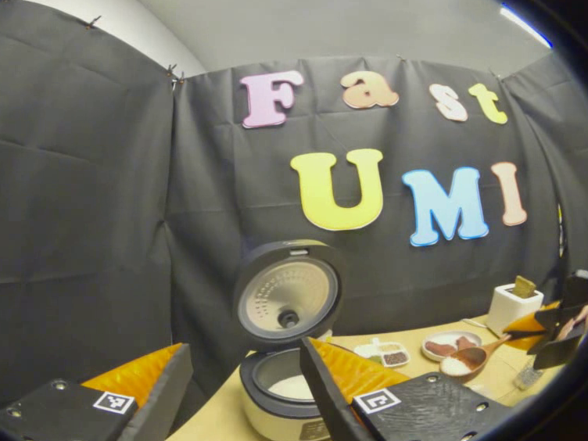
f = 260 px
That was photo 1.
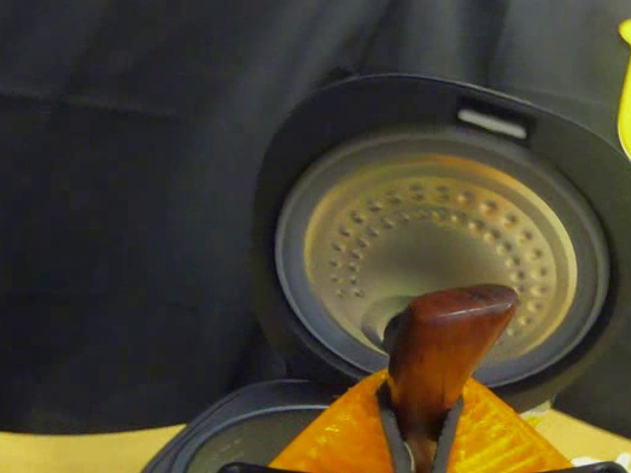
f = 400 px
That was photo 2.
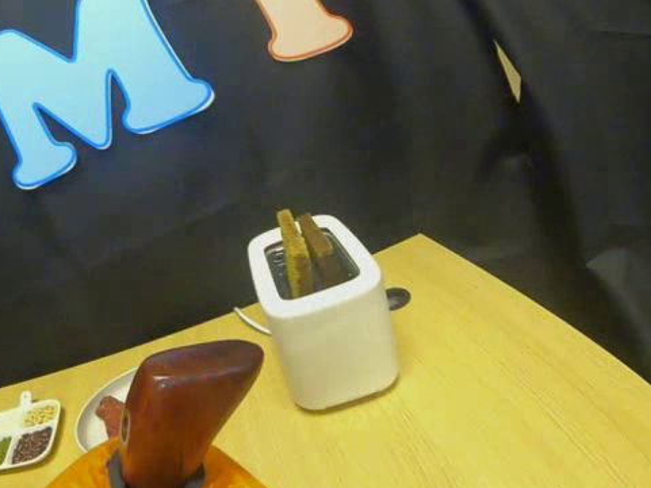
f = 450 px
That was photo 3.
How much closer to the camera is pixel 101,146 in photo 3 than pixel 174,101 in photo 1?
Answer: 49.5 centimeters
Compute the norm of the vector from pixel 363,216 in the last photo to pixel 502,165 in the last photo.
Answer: 34.5 centimeters
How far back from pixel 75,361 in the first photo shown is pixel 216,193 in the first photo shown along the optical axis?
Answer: 58.4 centimeters
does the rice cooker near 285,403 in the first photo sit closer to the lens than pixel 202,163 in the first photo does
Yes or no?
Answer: Yes
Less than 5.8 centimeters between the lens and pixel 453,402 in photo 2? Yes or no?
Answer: No
